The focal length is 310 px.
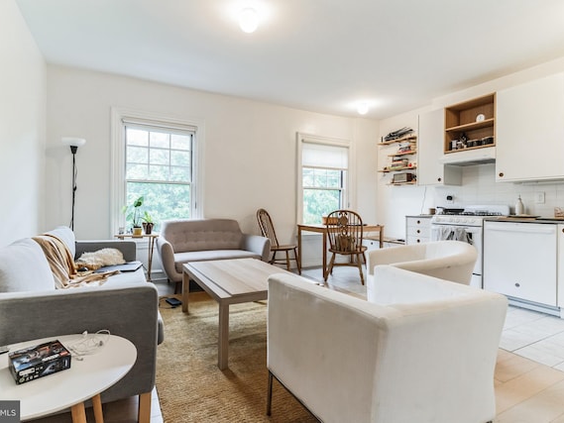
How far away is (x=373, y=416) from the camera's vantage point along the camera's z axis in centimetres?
92

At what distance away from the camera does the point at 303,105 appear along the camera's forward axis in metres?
4.84

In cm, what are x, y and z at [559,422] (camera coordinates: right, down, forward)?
(134, 102, 154)

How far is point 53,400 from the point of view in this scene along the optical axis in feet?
2.46

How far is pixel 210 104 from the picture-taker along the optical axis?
14.1 feet

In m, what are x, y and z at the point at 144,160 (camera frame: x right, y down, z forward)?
(-1.82, -0.67, 3.96)

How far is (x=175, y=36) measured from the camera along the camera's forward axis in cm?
281

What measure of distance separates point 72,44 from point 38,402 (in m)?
3.42

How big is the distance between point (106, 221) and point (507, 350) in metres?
4.13

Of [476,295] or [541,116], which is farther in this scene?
[541,116]

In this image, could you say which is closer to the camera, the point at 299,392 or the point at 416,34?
the point at 299,392

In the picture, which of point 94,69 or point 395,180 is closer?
point 94,69

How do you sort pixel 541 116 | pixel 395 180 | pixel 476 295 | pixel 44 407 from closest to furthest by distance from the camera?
1. pixel 44 407
2. pixel 476 295
3. pixel 541 116
4. pixel 395 180

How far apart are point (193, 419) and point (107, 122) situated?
348cm

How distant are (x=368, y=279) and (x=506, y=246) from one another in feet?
6.23

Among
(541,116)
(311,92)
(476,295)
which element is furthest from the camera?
(311,92)

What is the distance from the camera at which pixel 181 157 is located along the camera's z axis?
4.21 metres

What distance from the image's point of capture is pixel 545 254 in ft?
10.0

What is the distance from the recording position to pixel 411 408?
96 centimetres

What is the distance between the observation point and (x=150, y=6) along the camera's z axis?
2379 millimetres

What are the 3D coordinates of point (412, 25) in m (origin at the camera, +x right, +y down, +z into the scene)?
(1.13, -1.62, 2.71)

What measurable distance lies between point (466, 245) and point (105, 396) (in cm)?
222

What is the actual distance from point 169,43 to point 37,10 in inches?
41.1
